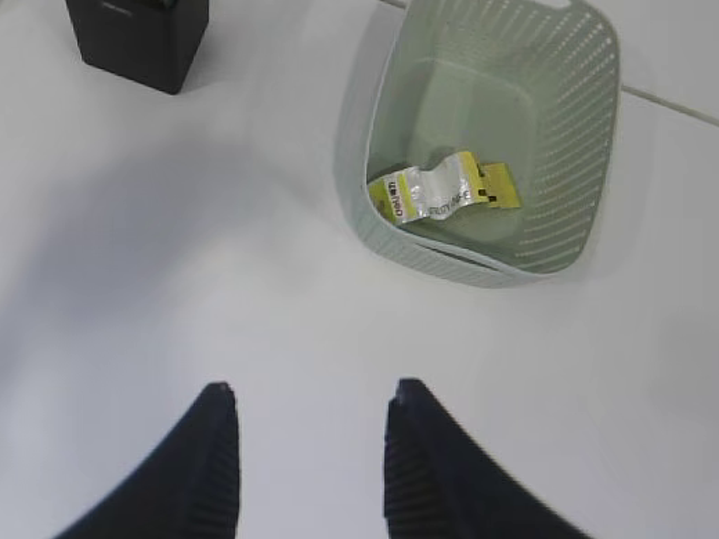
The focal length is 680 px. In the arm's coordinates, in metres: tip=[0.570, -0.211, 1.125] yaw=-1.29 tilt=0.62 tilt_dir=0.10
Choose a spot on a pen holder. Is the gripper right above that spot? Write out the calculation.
Pen holder: at (137, 39)
Where the gripper would land: (236, 387)
Gap right in the picture ≈ -0.069 m
Gap up in the picture ≈ 0.225 m
Picture right, in the arm's axes = (cos(yaw), sin(yaw)) = (cos(-1.29), sin(-1.29)) = (0.277, -0.961)
Picture up, in the arm's axes = (-sin(yaw), cos(yaw)) = (0.961, 0.277)
Move = gap right × picture right + gap up × picture up = -0.069 × (0.277, -0.961) + 0.225 × (0.961, 0.277) = (0.197, 0.129) m
New position = tip + move = (0.570, -0.211) + (0.197, 0.129) = (0.767, -0.082) m
Length of the move = √(0.197² + 0.129²) = 0.235 m
Lined up (within 0.02 m)? 0.235 ≥ 0.02, so no
